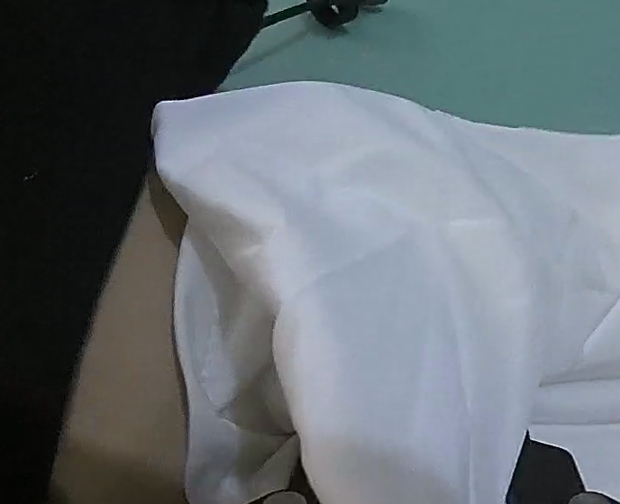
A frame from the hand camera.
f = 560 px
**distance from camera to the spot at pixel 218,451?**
around 0.098 meters

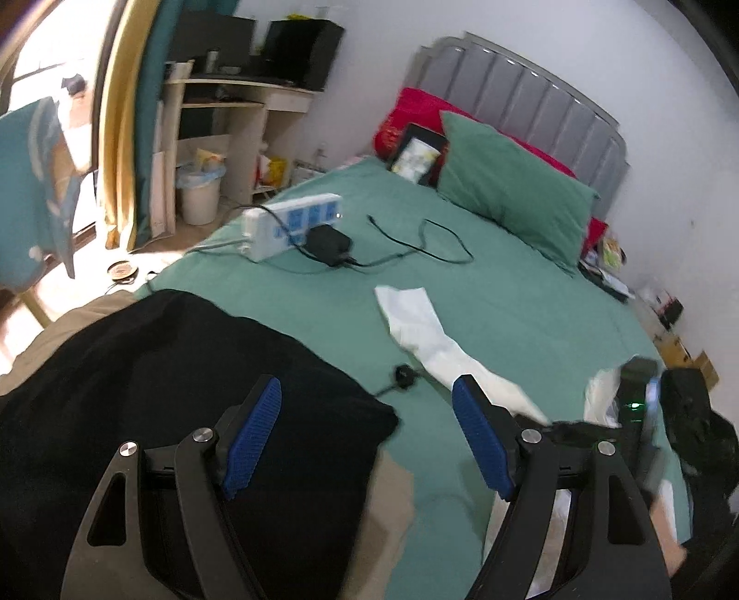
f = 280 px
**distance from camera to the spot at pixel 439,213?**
around 0.824 meters

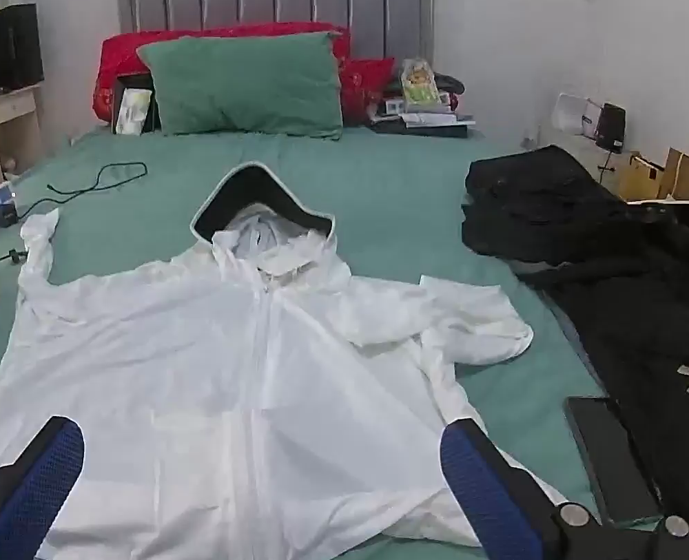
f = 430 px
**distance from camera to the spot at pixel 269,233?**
around 0.689 meters

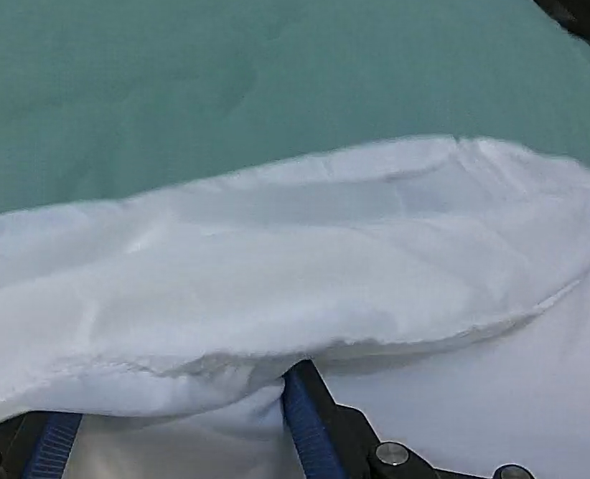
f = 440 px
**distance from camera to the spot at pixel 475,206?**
around 0.209 meters

